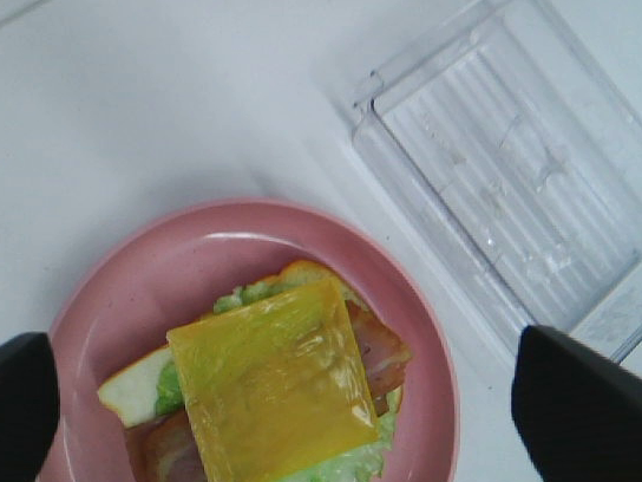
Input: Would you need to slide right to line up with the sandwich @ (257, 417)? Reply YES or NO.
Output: NO.
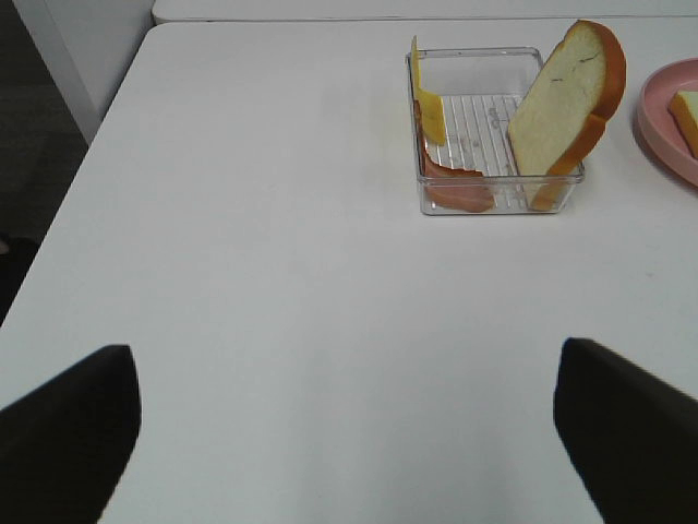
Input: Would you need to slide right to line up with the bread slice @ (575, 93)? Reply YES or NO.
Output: YES.
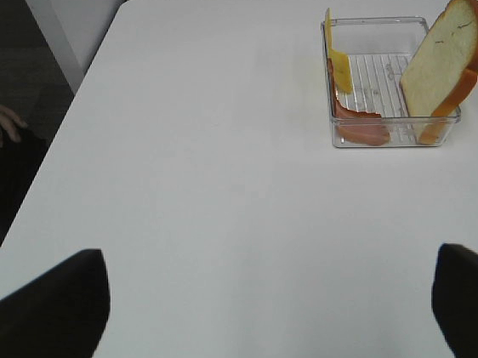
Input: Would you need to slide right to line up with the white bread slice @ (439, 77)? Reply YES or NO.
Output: YES.
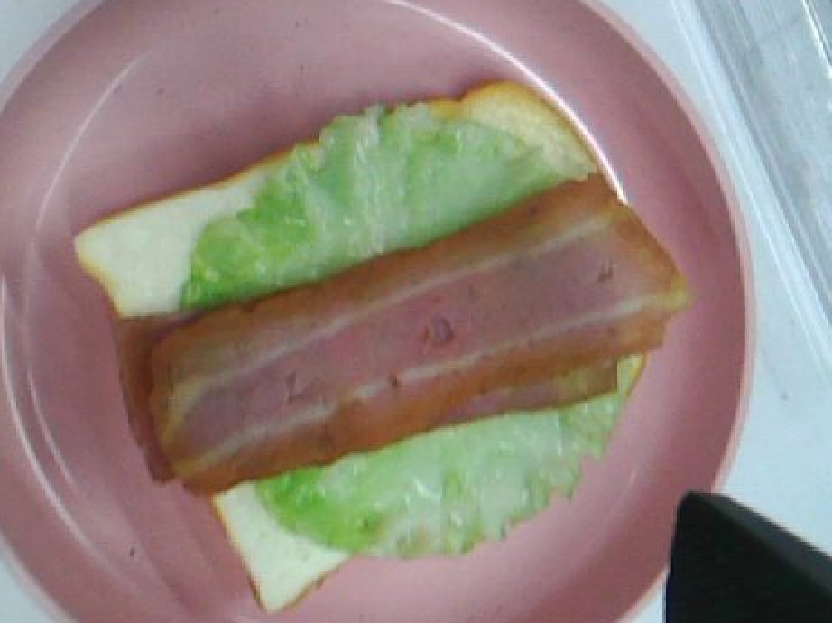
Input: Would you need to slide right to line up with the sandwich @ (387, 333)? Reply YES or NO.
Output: YES.
